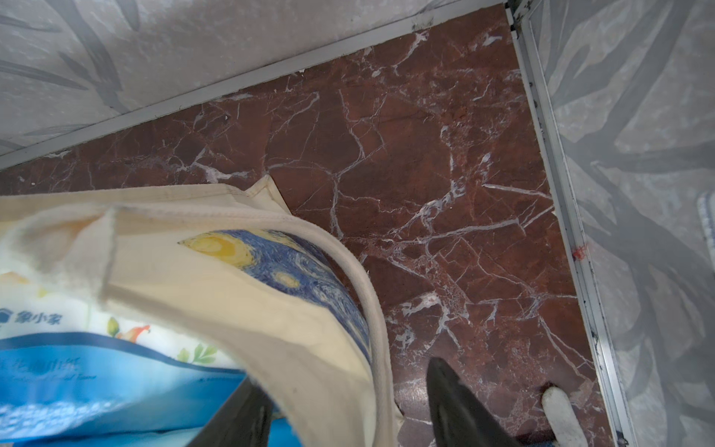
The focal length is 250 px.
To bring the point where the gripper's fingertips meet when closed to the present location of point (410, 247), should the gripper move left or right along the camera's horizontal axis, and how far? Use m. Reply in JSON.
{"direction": "right", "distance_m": 0.080}

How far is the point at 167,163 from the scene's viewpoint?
375 millimetres

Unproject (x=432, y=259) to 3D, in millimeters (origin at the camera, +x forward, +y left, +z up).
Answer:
(333, -110, -42)

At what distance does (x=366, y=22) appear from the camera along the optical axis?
1.144ft

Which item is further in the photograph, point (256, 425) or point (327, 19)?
point (327, 19)

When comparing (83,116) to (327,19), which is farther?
(83,116)

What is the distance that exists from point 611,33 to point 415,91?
0.20m

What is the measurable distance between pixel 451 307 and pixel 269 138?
1.086ft

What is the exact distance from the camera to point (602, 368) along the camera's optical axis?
1.045ft

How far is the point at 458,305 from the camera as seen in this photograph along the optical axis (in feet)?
1.08

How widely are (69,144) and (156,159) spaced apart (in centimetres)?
15.5

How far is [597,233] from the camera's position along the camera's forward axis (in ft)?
1.10

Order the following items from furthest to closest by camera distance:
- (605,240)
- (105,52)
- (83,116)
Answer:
(83,116)
(605,240)
(105,52)

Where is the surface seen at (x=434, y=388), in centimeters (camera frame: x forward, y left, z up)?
(7.8, -2.6, -4.8)

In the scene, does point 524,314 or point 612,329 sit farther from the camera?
point 612,329

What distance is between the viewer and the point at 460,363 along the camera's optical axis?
0.33 meters

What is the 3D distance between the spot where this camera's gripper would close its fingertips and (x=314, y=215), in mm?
268

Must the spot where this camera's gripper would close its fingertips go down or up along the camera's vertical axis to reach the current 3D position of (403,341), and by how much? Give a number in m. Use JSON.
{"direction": "down", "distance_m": 0.095}

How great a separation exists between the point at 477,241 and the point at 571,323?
0.15 metres

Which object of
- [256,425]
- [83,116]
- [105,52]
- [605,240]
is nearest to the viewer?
[256,425]

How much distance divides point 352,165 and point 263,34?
197mm

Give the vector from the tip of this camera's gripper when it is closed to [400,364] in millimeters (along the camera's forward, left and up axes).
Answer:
(241, -68, -124)

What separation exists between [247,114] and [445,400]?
390 millimetres

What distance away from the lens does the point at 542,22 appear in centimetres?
34.5

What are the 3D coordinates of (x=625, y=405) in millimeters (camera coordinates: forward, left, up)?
(344, -379, -231)

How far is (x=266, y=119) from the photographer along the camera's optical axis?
0.36 meters

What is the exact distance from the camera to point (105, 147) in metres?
0.39
